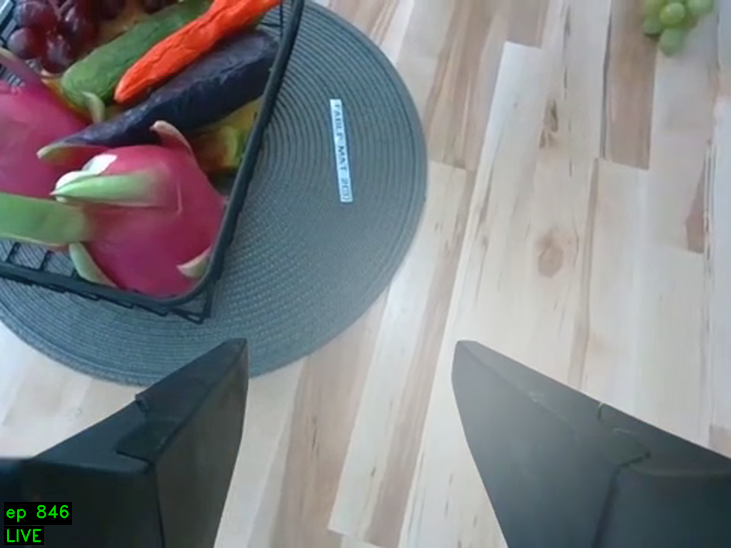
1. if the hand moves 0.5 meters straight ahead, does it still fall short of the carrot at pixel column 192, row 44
no
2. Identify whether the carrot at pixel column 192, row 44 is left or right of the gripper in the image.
left
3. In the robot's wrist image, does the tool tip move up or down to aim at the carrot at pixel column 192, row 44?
up
